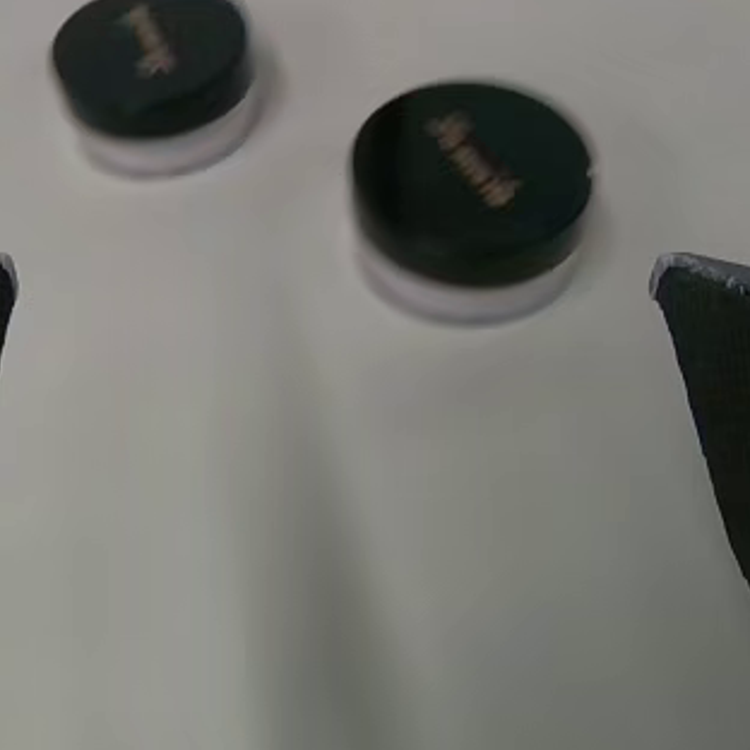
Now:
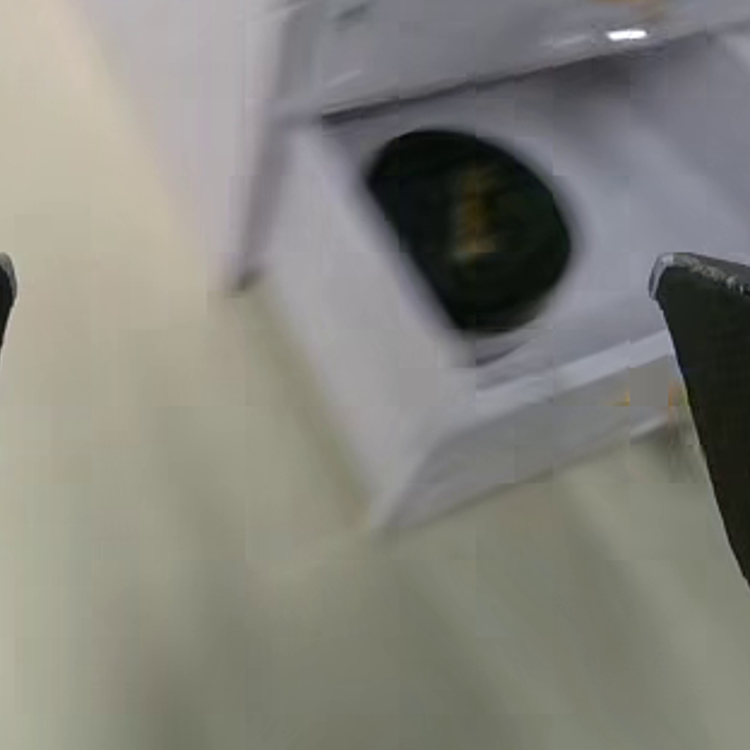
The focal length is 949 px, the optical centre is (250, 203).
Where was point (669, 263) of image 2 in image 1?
on the gripper
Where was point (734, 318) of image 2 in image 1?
on the gripper
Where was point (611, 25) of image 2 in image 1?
out of view
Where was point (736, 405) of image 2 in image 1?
on the gripper
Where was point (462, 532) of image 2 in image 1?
out of view
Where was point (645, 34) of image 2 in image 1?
out of view
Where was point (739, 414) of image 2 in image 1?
on the gripper
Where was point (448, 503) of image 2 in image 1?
out of view
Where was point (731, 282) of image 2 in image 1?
on the gripper
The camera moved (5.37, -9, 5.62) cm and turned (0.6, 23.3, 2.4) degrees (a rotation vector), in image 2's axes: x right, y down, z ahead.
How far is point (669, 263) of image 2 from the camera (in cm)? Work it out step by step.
Same point in image 1: it moves with the camera, so can't triangulate
Depth by eye: about 10.2 cm
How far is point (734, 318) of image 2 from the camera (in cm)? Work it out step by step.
Same point in image 1: it moves with the camera, so can't triangulate
Depth by eye: about 8.8 cm
